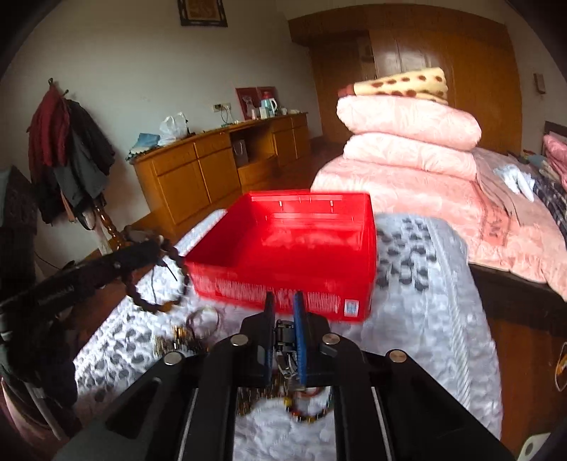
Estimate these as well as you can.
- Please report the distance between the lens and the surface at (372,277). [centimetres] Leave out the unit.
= 20.2
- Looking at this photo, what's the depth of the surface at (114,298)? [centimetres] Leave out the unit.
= 111.5
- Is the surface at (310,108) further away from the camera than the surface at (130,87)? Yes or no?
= yes
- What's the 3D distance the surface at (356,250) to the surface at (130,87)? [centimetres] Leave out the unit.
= 220.2
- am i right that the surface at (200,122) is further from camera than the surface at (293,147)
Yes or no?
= no
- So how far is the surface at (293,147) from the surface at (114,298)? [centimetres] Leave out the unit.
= 249.6
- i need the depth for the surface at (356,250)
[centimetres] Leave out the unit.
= 34.8
